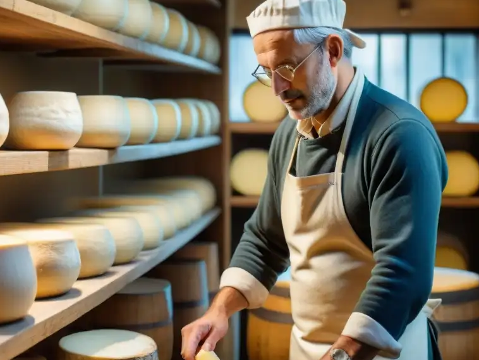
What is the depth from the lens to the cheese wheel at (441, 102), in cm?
457.0
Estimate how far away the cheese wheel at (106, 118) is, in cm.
246.9
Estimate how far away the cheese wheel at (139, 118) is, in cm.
289.1
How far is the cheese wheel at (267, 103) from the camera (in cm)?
465.6
